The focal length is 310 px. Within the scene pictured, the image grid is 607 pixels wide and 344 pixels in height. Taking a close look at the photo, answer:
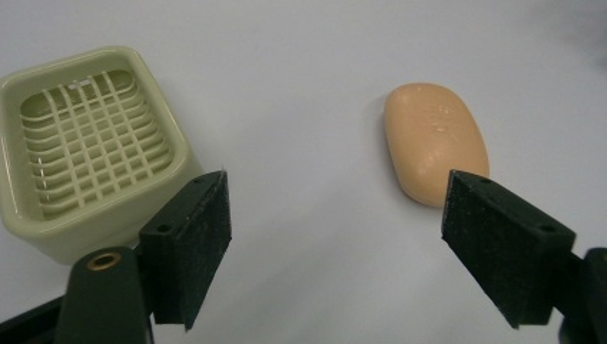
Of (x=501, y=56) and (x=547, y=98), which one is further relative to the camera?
(x=501, y=56)

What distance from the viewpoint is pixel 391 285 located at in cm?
15.5

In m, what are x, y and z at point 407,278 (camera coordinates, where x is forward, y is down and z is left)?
(0.157, 0.054, -0.053)

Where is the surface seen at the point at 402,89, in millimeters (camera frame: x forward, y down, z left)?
(205, -55, -66)

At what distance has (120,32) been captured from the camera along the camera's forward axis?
26.2cm

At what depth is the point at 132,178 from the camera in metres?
0.16

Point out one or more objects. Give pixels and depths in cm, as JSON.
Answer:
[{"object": "pale green soap dish", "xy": [86, 144], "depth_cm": 17.8}]

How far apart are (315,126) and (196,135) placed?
0.08 m

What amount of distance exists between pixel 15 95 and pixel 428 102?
0.25m

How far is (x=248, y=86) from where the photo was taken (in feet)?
0.76

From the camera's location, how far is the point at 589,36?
0.945 feet

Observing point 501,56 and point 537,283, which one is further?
point 501,56

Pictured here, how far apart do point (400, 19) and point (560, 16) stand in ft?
0.54

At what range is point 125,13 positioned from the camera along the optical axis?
0.911 feet

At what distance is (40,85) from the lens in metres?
0.19

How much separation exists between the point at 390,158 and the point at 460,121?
1.82 inches

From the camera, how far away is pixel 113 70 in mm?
204

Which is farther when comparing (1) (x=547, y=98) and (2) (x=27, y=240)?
(1) (x=547, y=98)
